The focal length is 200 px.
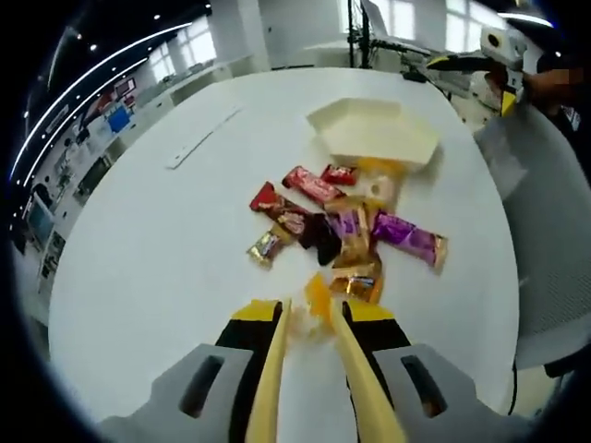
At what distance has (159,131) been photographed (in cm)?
52.0

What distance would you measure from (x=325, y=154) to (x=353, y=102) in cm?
15.4

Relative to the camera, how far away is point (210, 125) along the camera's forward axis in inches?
16.15

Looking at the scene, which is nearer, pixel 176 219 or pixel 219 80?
pixel 176 219

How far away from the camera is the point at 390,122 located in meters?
0.311

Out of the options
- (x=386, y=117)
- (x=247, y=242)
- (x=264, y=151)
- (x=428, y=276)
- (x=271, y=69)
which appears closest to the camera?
(x=428, y=276)

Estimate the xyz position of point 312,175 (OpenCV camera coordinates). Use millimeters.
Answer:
(3, -51, 228)

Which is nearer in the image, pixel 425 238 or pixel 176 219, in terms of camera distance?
pixel 425 238

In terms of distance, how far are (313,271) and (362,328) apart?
10.2 cm

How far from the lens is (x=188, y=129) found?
43.5cm

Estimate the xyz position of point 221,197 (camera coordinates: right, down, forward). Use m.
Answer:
(-0.122, -0.028, 0.247)

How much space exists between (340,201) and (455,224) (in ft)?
0.467

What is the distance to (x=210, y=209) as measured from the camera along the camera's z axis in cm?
23.6

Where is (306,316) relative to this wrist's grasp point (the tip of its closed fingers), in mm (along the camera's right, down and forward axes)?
(-1, 32, 27)

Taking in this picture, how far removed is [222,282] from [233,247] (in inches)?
1.61

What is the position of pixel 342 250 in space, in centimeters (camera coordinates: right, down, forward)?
(2.6, 2.6, 15.9)

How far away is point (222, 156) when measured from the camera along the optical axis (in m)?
0.310

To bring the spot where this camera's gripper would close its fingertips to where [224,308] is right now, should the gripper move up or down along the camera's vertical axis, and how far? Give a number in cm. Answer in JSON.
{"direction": "down", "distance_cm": 3.6}

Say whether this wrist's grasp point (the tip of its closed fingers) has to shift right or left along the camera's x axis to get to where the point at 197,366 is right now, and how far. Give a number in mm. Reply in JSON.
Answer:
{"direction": "left", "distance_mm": 36}

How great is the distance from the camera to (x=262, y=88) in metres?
0.550

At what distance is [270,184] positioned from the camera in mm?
223

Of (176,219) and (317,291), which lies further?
(176,219)

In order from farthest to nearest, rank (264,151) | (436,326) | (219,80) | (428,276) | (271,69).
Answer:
(271,69)
(219,80)
(264,151)
(428,276)
(436,326)

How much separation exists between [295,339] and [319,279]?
5.7 centimetres

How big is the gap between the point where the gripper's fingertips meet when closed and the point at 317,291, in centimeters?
3.0

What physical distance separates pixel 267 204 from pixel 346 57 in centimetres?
219.2

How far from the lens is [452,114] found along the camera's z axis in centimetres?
34.9
